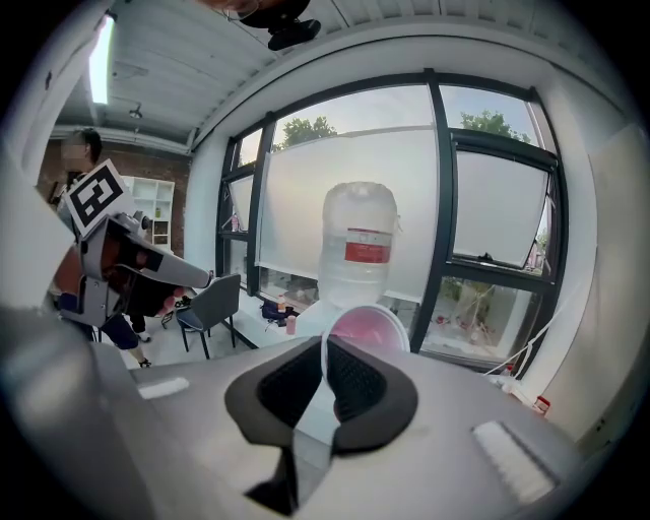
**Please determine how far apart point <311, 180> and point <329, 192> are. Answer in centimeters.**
Close to 85.1 cm.

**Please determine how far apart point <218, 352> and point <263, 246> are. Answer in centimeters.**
Close to 116.4 cm.

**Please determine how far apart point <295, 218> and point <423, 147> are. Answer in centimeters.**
Close to 115.0 cm.

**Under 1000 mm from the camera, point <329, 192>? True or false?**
True

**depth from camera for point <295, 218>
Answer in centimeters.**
135.3 cm or so.

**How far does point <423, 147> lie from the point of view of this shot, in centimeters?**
About 79.2 cm from the camera.

